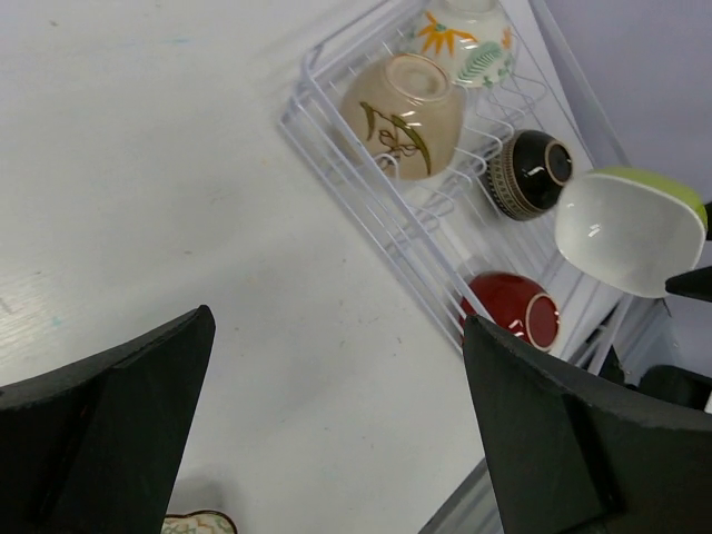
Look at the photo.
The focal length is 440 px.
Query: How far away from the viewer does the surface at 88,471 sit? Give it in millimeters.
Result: 81
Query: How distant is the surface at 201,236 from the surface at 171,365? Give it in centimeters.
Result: 26.5
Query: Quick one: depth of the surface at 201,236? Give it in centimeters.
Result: 36.4
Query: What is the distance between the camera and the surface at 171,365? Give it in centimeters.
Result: 11.6
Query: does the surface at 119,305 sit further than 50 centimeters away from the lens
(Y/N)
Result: N
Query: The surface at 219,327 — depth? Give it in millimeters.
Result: 364
